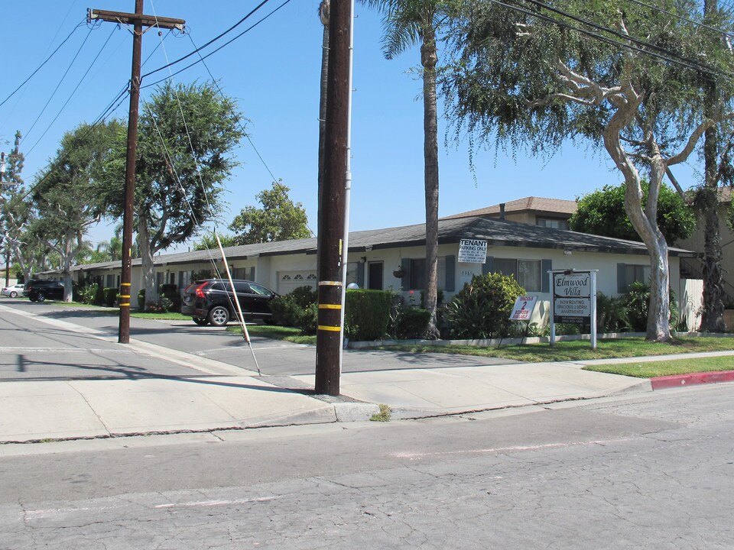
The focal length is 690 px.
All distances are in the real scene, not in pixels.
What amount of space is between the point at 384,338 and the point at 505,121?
6.71 metres

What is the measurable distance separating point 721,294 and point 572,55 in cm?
1199

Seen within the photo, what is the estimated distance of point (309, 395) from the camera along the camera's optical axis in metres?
10.1

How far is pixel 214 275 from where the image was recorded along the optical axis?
115ft

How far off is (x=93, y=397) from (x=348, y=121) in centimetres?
526

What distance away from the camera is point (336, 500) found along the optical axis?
5.56 m

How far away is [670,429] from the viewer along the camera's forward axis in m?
8.76

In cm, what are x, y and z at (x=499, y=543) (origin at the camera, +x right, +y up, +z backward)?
(89, -181, -463)

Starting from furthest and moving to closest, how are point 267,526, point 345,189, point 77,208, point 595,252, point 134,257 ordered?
point 134,257, point 77,208, point 595,252, point 345,189, point 267,526

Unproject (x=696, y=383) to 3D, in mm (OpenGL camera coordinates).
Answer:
(6502, -2137, -13582)

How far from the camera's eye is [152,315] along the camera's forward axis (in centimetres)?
3088

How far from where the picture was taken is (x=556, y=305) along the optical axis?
1790cm

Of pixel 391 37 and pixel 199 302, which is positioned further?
pixel 199 302

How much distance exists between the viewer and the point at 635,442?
26.3 feet

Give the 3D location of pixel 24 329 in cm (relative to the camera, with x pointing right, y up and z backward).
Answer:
(-1106, -176, -2219)

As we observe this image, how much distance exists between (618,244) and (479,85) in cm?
979

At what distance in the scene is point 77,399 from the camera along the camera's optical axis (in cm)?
919

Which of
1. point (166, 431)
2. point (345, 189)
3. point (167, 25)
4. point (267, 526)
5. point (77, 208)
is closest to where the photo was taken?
point (267, 526)

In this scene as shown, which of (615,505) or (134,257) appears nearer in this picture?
(615,505)

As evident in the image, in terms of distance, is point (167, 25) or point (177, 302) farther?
point (177, 302)

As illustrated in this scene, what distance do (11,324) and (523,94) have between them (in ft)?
63.7

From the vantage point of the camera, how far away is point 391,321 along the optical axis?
1895 centimetres

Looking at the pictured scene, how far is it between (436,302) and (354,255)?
589 cm
